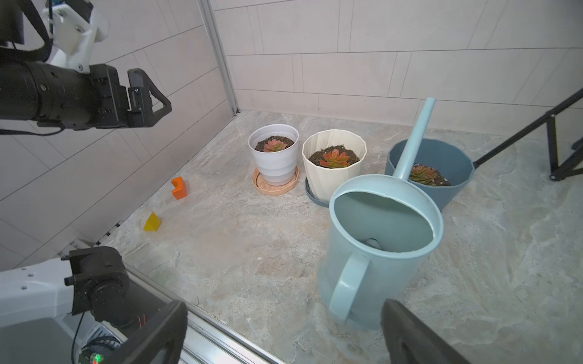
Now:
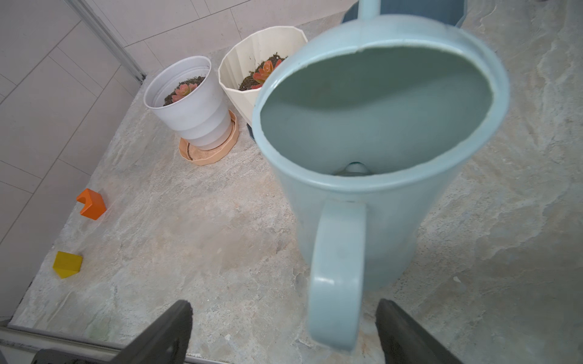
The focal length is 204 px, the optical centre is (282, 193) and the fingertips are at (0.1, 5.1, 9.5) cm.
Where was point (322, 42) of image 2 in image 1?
[372, 181]
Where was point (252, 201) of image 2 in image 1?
[292, 234]
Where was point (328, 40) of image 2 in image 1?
[375, 182]
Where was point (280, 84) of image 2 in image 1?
[348, 193]
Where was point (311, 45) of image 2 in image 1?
[366, 180]
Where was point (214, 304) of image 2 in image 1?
[245, 293]
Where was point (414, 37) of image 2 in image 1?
[409, 203]
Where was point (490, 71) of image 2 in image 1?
[435, 228]
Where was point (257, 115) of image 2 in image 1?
[333, 201]
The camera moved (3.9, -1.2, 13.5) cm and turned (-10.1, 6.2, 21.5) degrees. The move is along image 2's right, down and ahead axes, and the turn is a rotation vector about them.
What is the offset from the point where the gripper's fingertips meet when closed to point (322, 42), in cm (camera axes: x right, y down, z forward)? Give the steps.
Match in image 1: (372, 181)
Lens distortion: small, but non-square pixels can throw off triangulation
Estimated depth ≈ 10.3 cm
Right of the camera ≈ 2.0 cm
Down from the camera ≈ -7.1 cm
Offset = (right, down, depth) − fingertips = (2.0, -7.1, 10.3) − (0.1, 5.1, 9.5) = (1.9, -12.2, 0.8) cm
Between the fingers? no
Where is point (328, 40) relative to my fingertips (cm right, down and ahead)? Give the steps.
Match in image 1: (375, 182)
Lens distortion: small, but non-square pixels can throw off triangulation
Estimated depth ≈ 10.1 cm
Right of the camera ≈ 2.3 cm
Down from the camera ≈ -7.1 cm
Offset = (right, down, depth) − fingertips = (2.3, -7.1, 10.1) − (0.1, 5.1, 9.5) = (2.2, -12.2, 0.6) cm
Between the fingers? no
